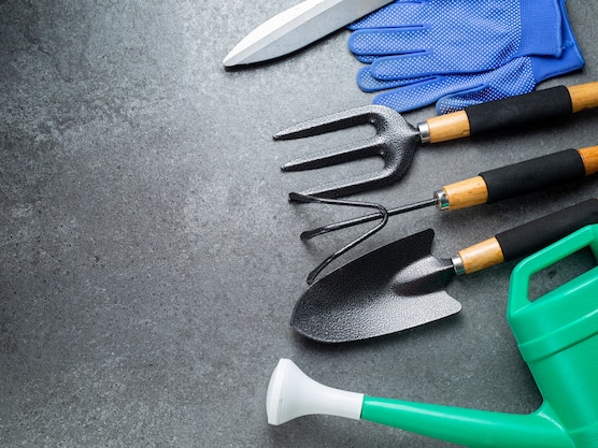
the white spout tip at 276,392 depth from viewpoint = 889 mm.
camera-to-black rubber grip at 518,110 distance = 936 mm.
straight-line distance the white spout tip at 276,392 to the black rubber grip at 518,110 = 319 mm.
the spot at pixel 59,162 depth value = 965 mm.
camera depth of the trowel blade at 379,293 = 941 mm.
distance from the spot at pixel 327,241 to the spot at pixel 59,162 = 247 mm.
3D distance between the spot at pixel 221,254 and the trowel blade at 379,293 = 142 mm.
